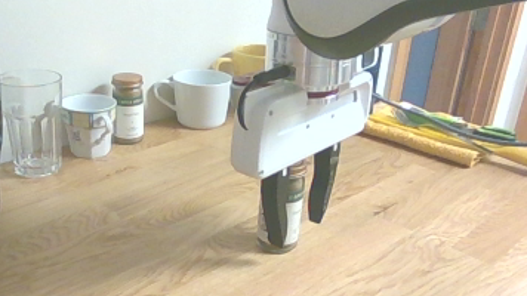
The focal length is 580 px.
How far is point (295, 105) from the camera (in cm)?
54.8
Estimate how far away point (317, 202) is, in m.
0.67
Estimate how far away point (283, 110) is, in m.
0.54
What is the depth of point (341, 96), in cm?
60.8
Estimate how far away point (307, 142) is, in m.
0.58
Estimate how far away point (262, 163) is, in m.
0.54
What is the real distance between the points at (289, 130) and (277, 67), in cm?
6.1
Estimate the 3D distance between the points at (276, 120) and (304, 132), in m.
0.05
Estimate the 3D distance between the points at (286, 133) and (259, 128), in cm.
4.2
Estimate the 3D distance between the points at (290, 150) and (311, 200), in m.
0.13
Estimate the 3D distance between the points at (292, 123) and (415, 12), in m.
0.20
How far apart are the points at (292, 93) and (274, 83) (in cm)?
1.9
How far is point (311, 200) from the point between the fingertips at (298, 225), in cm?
4.0
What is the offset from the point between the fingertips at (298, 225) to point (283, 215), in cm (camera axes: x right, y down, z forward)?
-2.3, -1.6, -4.9
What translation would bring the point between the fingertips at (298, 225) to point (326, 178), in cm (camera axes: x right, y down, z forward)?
3.1, -5.4, -0.3
